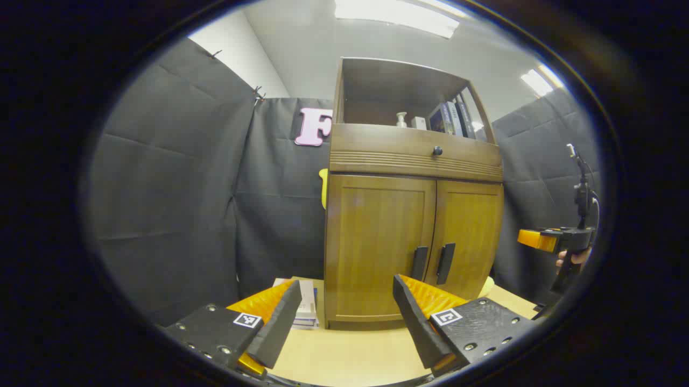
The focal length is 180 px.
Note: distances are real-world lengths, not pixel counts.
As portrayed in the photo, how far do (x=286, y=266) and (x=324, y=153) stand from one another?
0.842 meters

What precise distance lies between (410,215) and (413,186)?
0.087m

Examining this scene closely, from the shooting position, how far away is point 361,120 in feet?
2.770

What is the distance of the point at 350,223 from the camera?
0.432 meters

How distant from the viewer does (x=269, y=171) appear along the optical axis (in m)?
0.973

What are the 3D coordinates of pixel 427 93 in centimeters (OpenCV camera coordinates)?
(43.9, -59.6, 66.7)

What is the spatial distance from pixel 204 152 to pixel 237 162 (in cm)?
26.7

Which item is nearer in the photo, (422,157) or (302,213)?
(422,157)

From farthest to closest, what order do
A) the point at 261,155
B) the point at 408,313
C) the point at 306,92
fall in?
the point at 306,92 → the point at 261,155 → the point at 408,313

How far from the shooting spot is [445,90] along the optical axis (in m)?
0.588

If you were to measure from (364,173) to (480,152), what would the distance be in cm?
41.1

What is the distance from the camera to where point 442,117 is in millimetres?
588

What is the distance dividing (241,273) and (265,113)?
125.2 centimetres

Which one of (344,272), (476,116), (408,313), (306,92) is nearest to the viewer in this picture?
(408,313)

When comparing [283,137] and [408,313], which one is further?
[283,137]

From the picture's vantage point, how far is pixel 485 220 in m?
0.420

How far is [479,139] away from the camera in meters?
0.518

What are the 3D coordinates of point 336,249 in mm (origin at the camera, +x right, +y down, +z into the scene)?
(-18, 166, 430)

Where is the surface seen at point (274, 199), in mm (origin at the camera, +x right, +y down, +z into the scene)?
(-410, 36, 956)

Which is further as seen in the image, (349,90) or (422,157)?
(349,90)

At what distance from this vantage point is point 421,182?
1.414 feet

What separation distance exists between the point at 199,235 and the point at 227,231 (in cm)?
20.6

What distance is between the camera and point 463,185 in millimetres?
426
